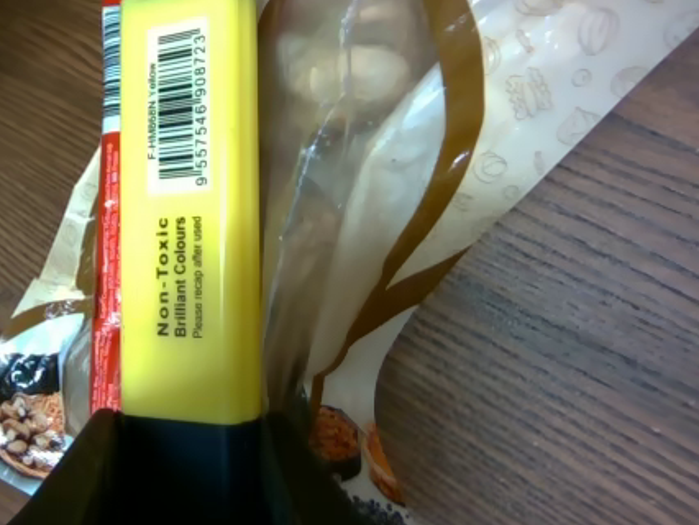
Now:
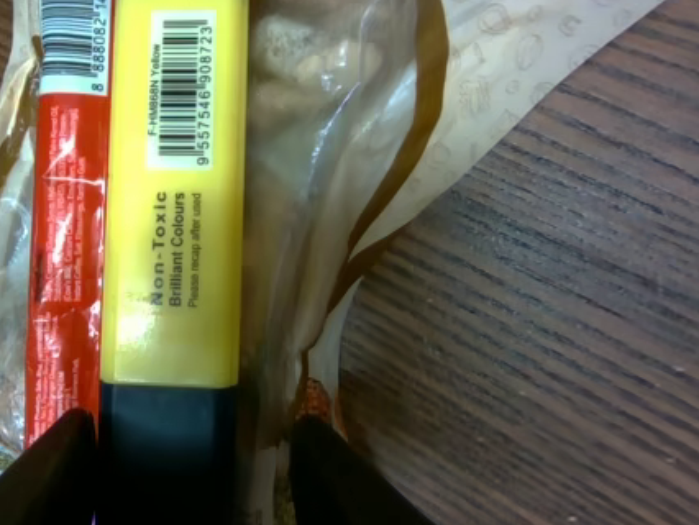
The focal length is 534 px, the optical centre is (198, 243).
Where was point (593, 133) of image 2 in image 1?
[584, 244]
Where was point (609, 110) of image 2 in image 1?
[596, 228]
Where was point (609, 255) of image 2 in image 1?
[600, 338]
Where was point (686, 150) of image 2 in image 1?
[655, 260]
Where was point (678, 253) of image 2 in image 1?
[652, 339]
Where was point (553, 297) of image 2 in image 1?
[557, 369]
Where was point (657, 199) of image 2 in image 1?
[635, 296]
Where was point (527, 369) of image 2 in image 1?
[538, 425]
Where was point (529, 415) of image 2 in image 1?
[540, 462]
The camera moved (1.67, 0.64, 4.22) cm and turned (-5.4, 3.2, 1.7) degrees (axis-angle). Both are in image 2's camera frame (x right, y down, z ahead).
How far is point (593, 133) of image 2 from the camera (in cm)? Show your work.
In image 1: (584, 244)
Lens distortion: small
Without the rotation = (584, 244) rotated by (5.4, -3.2, -1.7) degrees = (541, 184)
Parallax in x = 541 - 593 = -52 px
Pixels from centre = 541 - 198 = 343 px
Depth = (focal length · move right - pixels from centre · move ahead) / parallax = (534 · 1.67 - 343 · 4.22) / (-52) = (891.78 - 1447.46) / (-52) = -555.68 / (-52) = 10.7 cm
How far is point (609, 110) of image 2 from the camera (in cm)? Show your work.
In image 1: (596, 228)
Lens distortion: small
Without the rotation = (596, 228) rotated by (5.4, -3.2, -1.7) degrees = (553, 168)
Parallax in y = 168 - 110 = 58 px
Pixels from centre = 168 - 243 = -75 px
Depth = (focal length · move down - pixels from centre · move ahead) / parallax = (534 · 0.64 - (-75) · 4.22) / 58 = (341.76 - (-316.5)) / 58 = 658.26 / 58 = 11.3 cm
